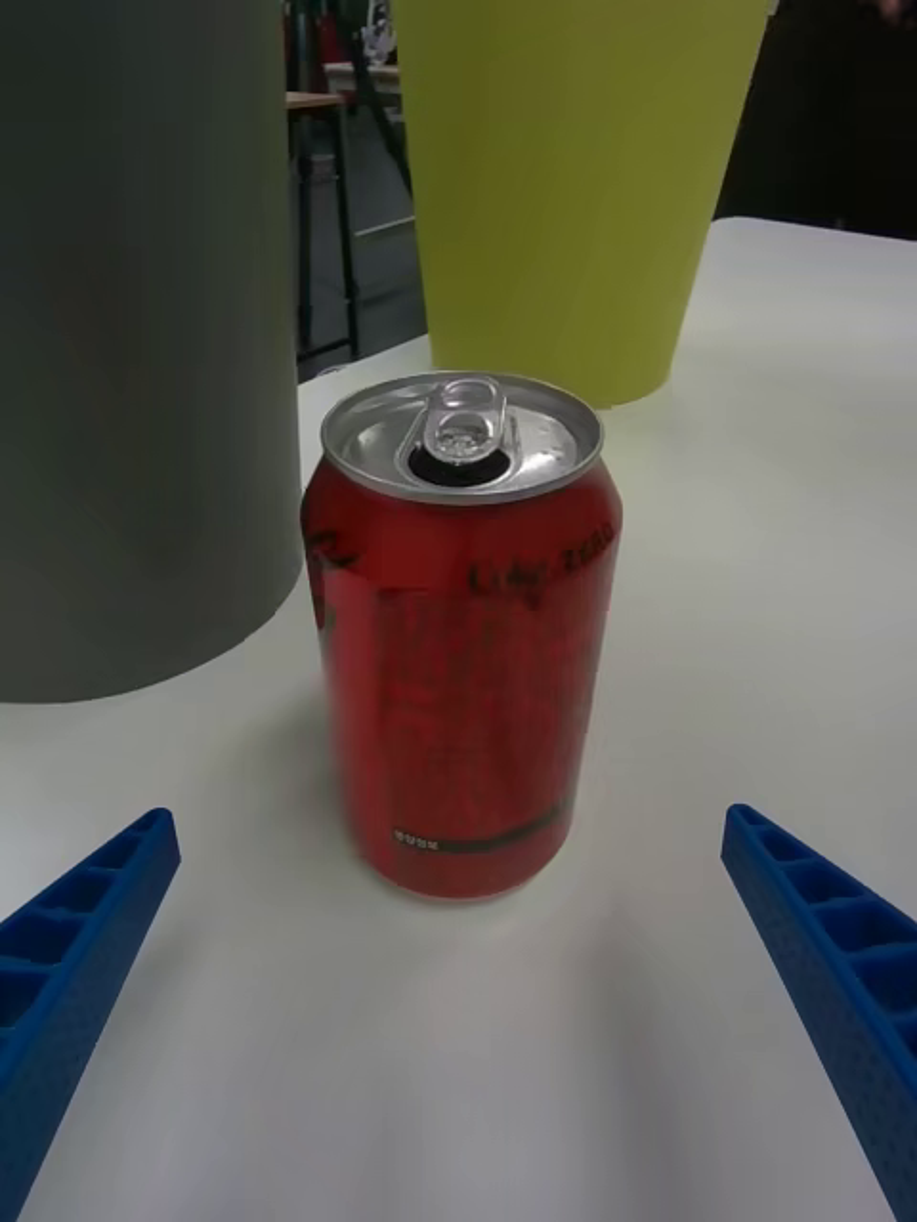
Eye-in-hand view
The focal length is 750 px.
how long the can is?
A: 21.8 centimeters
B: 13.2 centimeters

B

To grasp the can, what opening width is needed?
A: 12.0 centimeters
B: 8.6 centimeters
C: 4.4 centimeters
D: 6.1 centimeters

D

